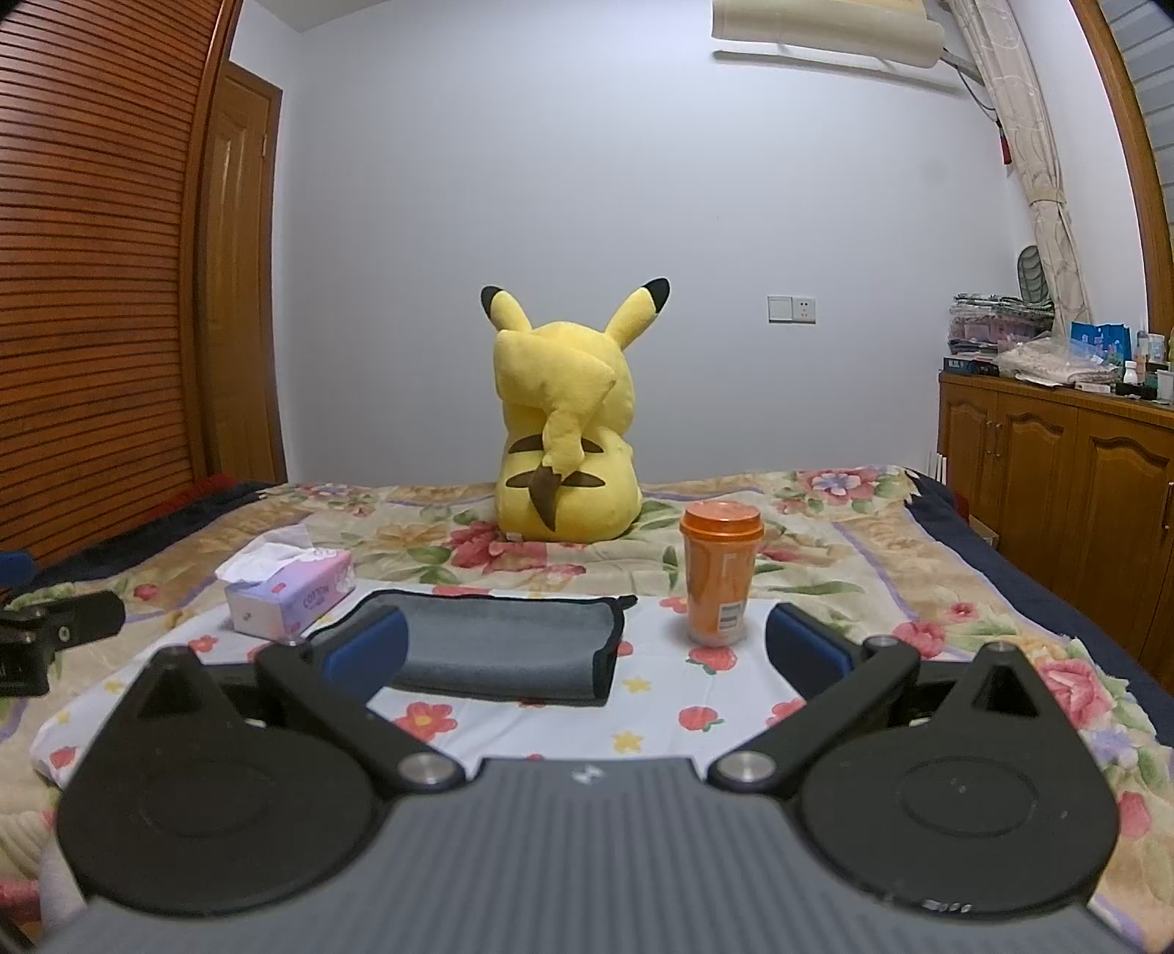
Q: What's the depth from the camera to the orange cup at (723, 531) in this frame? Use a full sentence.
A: The orange cup at (723, 531) sits 19.3 inches from the camera.
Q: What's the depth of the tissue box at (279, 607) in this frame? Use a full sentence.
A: The tissue box at (279, 607) sits 19.7 inches from the camera.
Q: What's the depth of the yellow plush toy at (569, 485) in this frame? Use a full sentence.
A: The yellow plush toy at (569, 485) sits 33.2 inches from the camera.
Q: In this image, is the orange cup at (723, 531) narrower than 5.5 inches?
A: yes
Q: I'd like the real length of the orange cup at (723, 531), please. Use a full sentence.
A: In the real world, the longest dimension of the orange cup at (723, 531) is about 5.7 inches.
